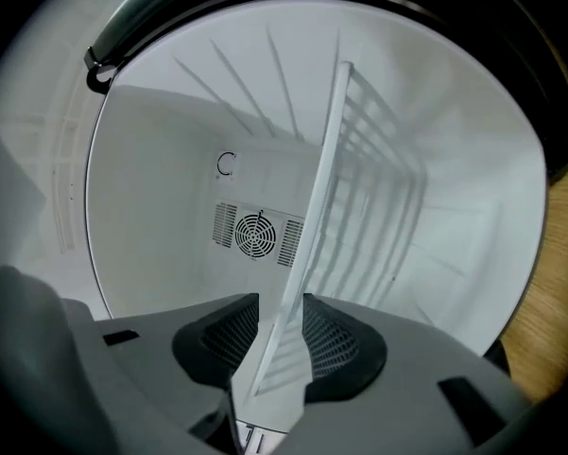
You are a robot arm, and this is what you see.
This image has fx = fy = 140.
Query: Looking at this photo, what's the depth of the spot at pixel x=401, y=272 in meters? Digits only.
Result: 0.184
Query: Looking at this photo, what's the depth of the spot at pixel x=186, y=166 in meters? Digits only.
Result: 0.200
Query: Looking at this photo, what's the depth of the spot at pixel x=288, y=91 in meters? Digits only.
Result: 0.098
Query: Looking at this photo, what's the depth of the spot at pixel x=205, y=155 in meters? Digits only.
Result: 0.227
Query: Looking at this photo, what's the depth of the spot at pixel x=388, y=108 in meters? Digits only.
Result: 0.079
Query: Looking at this photo, what's the depth of the spot at pixel x=172, y=283 in meters? Digits only.
Result: 0.223
